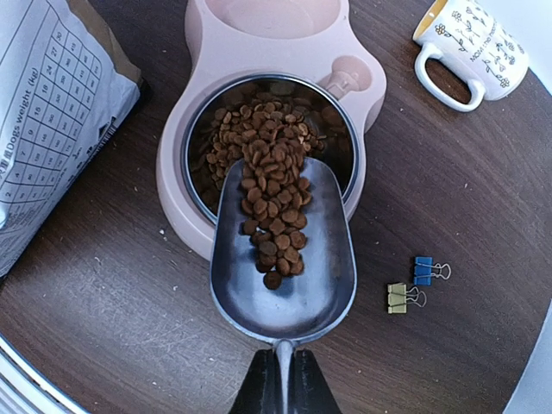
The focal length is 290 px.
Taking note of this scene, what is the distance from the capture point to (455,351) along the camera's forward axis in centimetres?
24.3

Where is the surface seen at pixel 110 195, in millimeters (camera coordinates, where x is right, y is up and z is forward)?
(-137, 8, 210)

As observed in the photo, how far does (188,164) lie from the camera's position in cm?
18.0

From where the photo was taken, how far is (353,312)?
230 millimetres

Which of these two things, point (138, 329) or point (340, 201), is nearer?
point (340, 201)

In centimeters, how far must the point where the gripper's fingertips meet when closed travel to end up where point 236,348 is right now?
13.7

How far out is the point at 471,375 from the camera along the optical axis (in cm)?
24.3

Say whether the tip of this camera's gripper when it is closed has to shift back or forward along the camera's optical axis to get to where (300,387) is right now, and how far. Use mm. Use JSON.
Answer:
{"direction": "back", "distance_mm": 24}

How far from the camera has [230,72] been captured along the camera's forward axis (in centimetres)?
18.8

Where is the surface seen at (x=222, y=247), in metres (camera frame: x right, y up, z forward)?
(-0.024, -0.017, 0.119)

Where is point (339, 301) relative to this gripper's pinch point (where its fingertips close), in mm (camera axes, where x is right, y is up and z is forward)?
(21, 18, 13)

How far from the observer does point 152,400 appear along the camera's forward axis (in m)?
0.19

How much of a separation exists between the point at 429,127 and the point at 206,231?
24.3 cm

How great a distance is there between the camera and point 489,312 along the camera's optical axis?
0.840 ft

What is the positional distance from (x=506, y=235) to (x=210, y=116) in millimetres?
341

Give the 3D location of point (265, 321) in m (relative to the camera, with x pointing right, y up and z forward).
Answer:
(-0.006, -0.043, 0.103)

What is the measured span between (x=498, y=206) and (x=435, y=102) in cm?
14.3

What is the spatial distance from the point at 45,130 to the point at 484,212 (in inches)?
14.90

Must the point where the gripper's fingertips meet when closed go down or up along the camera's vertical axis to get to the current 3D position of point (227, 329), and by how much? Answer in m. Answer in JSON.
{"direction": "down", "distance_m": 0.043}

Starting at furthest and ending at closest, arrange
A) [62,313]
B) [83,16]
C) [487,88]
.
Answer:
[487,88]
[62,313]
[83,16]

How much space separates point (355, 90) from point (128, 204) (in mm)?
199

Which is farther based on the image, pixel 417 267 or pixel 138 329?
pixel 417 267

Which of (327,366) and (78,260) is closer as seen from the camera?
(78,260)

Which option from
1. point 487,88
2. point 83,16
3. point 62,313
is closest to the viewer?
point 83,16

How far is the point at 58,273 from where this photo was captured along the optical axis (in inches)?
7.57

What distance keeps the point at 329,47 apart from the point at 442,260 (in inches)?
8.63

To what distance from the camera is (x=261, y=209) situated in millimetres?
131
